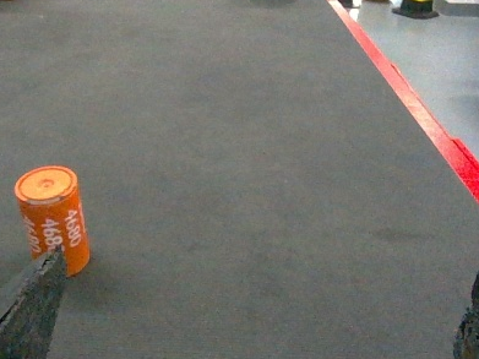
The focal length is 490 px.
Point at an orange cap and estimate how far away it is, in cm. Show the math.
Position in the image: (52, 221)
Opposite edges: (26, 227), (83, 216)
Span in the image = √((83 − 26)² + (227 − 216)²) = 58 px
Real span ≈ 4.2 cm
Distance = focal length × real span ÷ span in the image = 490 × 4.2 ÷ 58 = 35.5 cm
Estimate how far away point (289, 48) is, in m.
0.904
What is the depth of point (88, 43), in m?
0.897
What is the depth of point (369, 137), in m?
0.617
